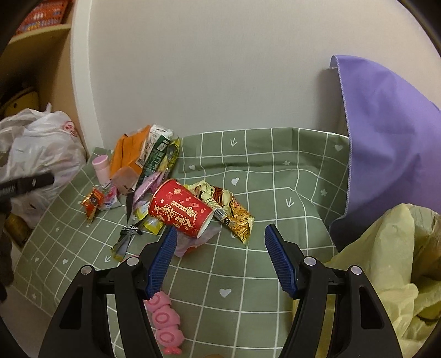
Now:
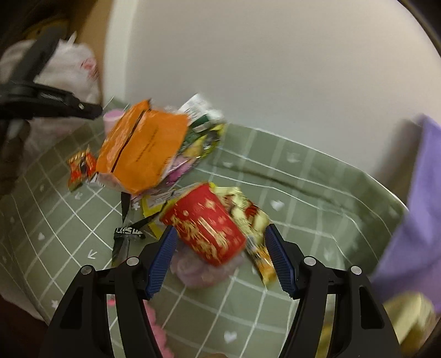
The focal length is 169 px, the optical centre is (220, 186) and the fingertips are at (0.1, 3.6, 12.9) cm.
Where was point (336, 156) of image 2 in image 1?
[267, 127]
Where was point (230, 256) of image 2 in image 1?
[202, 223]
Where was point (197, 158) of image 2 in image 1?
[167, 169]
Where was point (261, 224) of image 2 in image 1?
[226, 199]
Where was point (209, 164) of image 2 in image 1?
[179, 172]
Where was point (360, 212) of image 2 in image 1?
[312, 161]
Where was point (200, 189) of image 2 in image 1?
[168, 183]
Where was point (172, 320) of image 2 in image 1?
[174, 287]
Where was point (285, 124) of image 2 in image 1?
[224, 120]
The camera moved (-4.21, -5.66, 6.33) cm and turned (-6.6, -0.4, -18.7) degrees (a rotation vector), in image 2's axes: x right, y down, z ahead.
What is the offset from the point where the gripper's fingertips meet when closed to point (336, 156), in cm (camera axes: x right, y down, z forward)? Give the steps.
Same point in image 1: (267, 127)
Lens distortion: too large to triangulate
Estimated depth: about 21.0 cm
Right of the camera: about 17.5 cm
Down from the camera: about -4.5 cm
Offset = (right, down, depth) - fingertips = (17.5, -4.5, 21.0) - (0.1, 3.6, 12.9) = (17.4, -8.1, 8.1) cm
Between the fingers? no
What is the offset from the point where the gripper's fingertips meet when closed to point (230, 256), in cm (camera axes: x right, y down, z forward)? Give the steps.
Same point in image 1: (202, 223)
Lens distortion: small
With the camera's turn undone = (202, 223) rotated by (6.6, 0.4, 18.7) degrees = (196, 196)
Parallax in y = 196 - 256 = -60 px
Pixels from centre = 196 - 186 = 10 px
Depth = (focal length * move down - pixels from centre * move ahead) / parallax = (169 * (-5.66) - 10 * 6.33) / (-60) = (-956.54 - 63.3) / (-60) = -1019.84 / (-60) = 17.0 cm
Right of the camera: about 1.0 cm
Down from the camera: about 7.5 cm
Offset = (right, down, depth) - fingertips = (1.0, 7.5, 17.0) - (0.1, 3.6, 12.9) = (0.9, 3.9, 4.1) cm
Between the fingers? no
